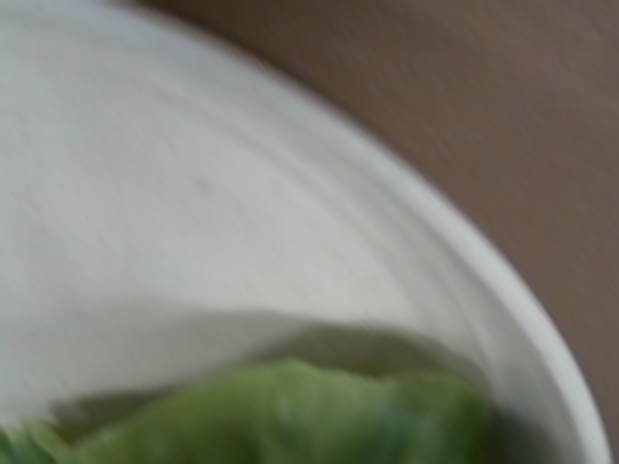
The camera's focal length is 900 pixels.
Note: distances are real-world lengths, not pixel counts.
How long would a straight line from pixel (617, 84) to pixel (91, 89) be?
2.5 inches.

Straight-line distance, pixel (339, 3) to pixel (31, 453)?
3.5 inches.

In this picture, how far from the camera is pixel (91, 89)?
4.4 inches.

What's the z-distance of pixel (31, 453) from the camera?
5.7 inches.

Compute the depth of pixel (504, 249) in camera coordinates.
5.1 inches.

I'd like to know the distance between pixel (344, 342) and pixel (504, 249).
1.1 inches.

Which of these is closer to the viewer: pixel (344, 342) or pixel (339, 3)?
Pixel (339, 3).

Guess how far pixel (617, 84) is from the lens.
4.4 inches.

